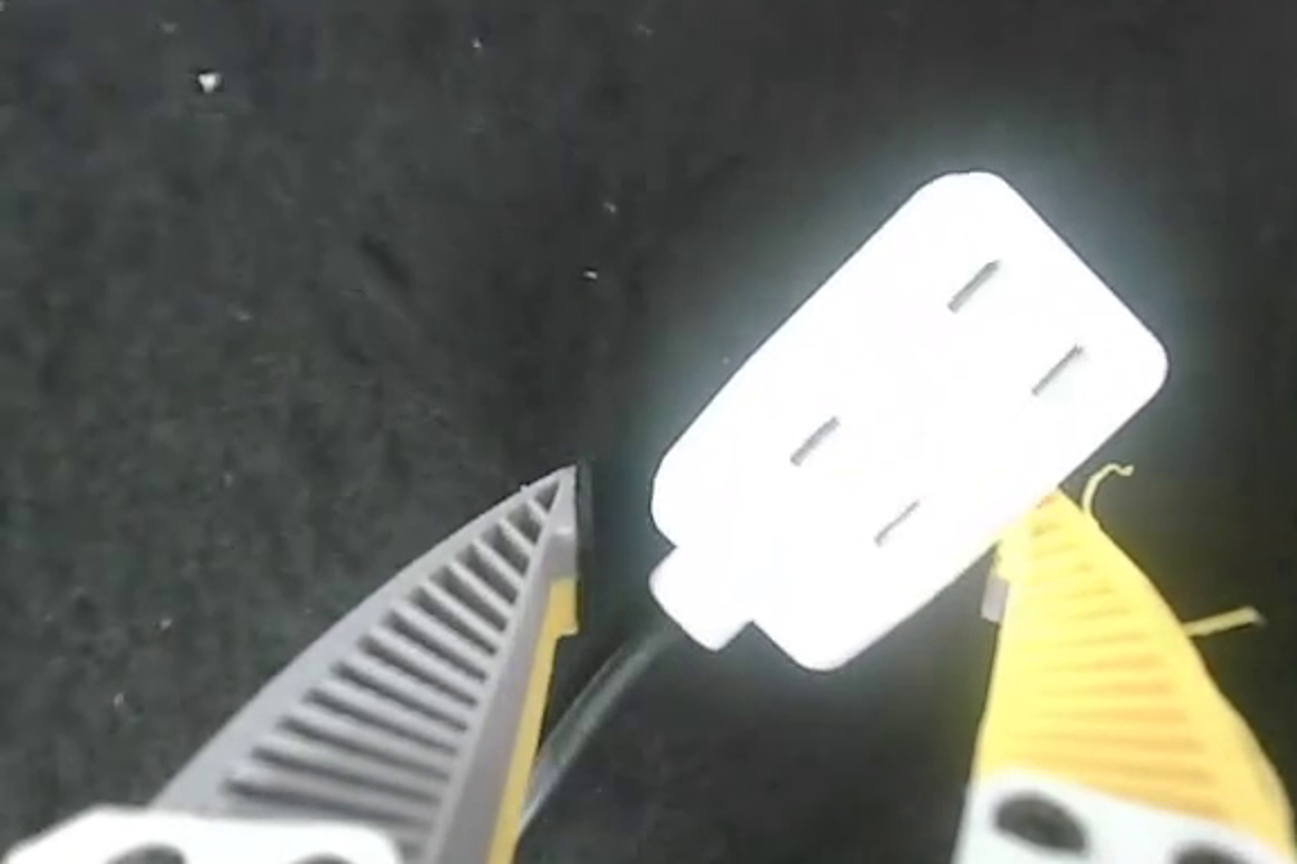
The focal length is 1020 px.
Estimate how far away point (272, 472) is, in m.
0.121
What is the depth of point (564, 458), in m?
0.124
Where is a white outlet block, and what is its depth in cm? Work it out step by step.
Location: (966, 360)
Opposite edges: (687, 629), (1075, 255)
Size in the image = sqrt((1075 - 687)**2 + (629 - 255)**2) = 539 px
Real size ~ 5.7 cm
Distance from the camera = focal length * real size / size in the image = 1020 * 5.7 / 539 = 10.8 cm
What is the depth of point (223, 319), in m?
0.119
